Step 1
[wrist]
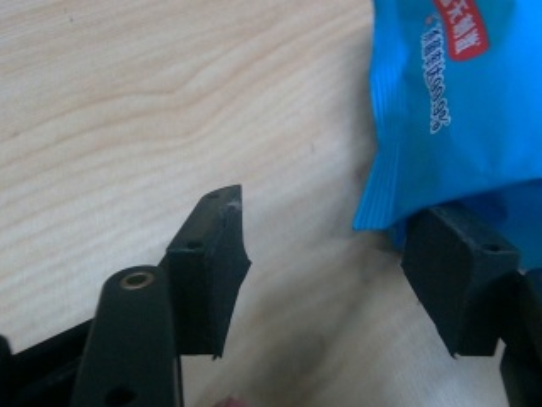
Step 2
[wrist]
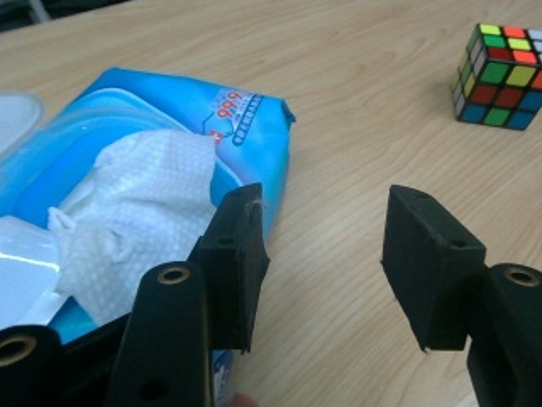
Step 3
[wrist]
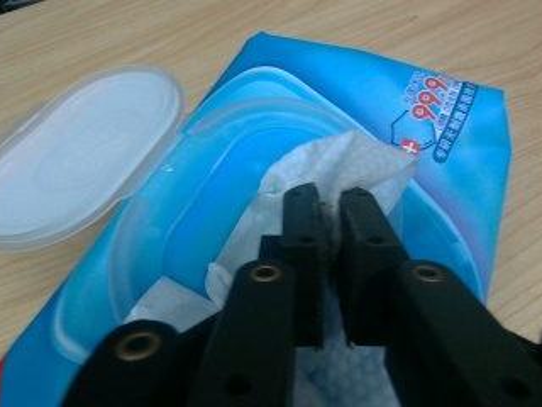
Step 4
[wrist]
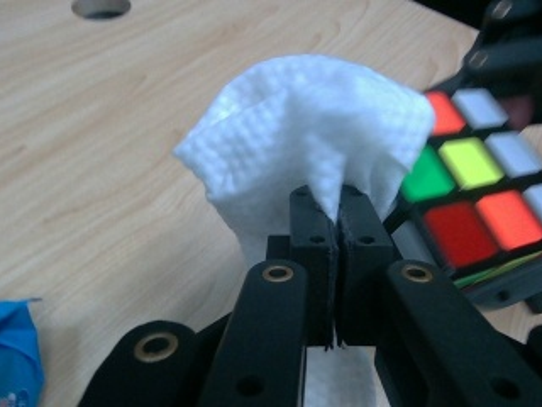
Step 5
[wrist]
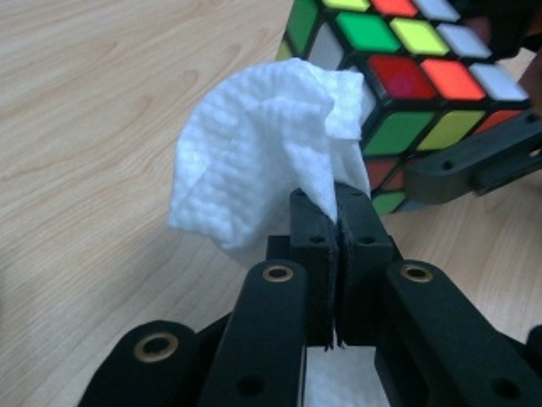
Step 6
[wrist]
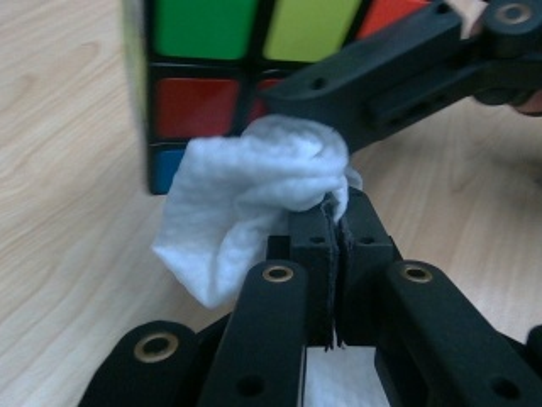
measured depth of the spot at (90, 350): 13.2 centimetres.
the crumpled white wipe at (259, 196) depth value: 8.0 centimetres.
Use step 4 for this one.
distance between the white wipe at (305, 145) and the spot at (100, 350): 14.4 centimetres.
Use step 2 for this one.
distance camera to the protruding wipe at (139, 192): 16.1 centimetres.
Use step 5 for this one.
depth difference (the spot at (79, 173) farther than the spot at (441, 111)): 12.0 centimetres.
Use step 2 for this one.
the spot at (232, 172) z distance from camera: 18.4 centimetres.
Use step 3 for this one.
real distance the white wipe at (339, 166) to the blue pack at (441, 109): 5.9 centimetres.
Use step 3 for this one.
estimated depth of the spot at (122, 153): 12.7 centimetres.
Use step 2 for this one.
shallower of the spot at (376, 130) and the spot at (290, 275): The spot at (290, 275).
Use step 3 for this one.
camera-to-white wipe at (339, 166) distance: 10.3 centimetres.
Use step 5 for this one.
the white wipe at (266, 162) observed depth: 9.9 centimetres.
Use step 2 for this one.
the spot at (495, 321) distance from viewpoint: 6.1 centimetres.
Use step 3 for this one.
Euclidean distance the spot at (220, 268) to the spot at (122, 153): 5.9 centimetres.
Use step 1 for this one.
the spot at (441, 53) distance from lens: 8.9 centimetres.
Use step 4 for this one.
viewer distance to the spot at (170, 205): 22.1 centimetres.
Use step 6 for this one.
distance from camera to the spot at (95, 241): 15.4 centimetres.
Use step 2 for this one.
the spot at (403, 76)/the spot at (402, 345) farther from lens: The spot at (403, 76).
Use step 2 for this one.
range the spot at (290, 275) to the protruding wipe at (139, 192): 9.5 centimetres.
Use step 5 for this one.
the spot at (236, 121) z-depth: 10.0 centimetres.
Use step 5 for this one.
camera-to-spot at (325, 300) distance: 7.9 centimetres.
